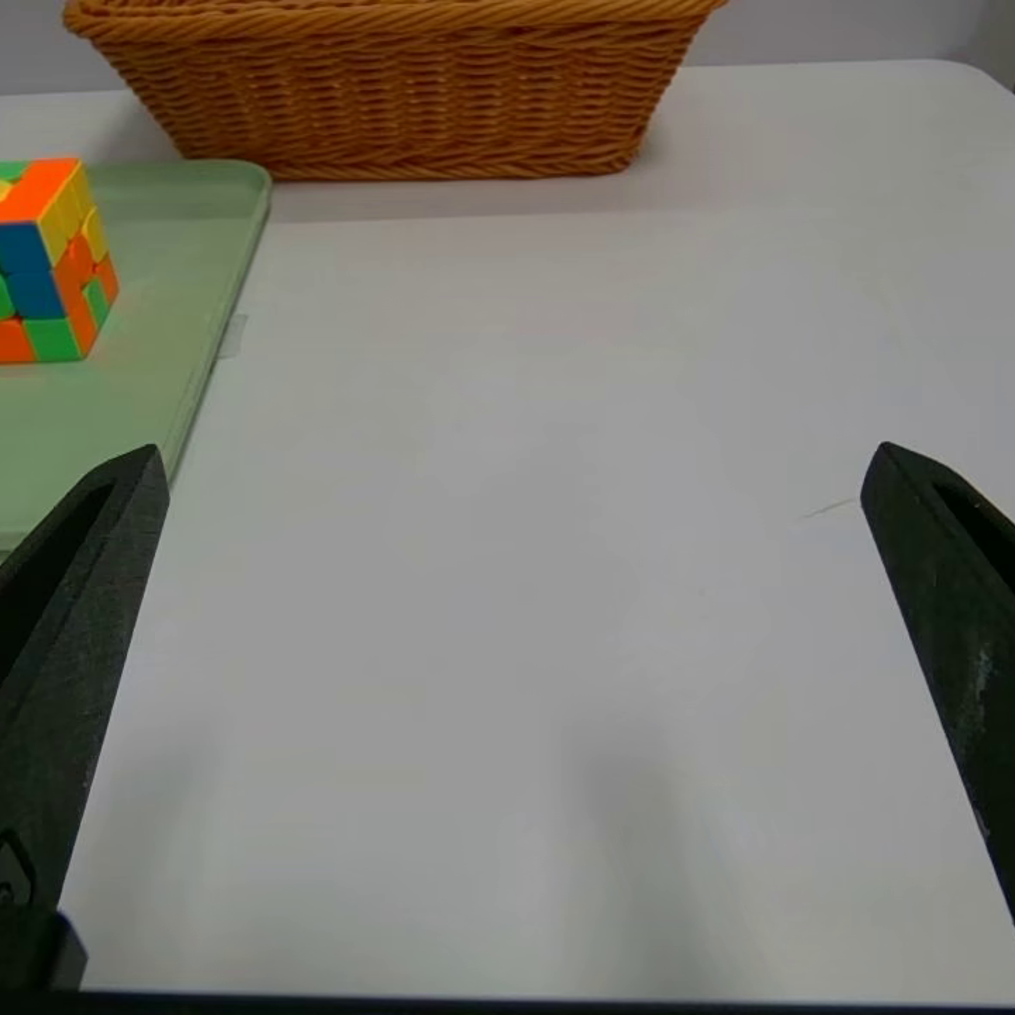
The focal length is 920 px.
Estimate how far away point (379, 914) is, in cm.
18.3
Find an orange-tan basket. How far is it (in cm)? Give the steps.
Position in the image: (334, 89)
Edges: (134, 90), (663, 90)
Size in pixels = 663 − 134 = 529 px
Physical size ≈ 24.1 cm
Distance from the camera = focal length × physical size / size in pixels = 920 × 24.1 / 529 = 41.9 cm
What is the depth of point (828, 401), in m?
0.304
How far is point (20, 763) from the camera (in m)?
0.076
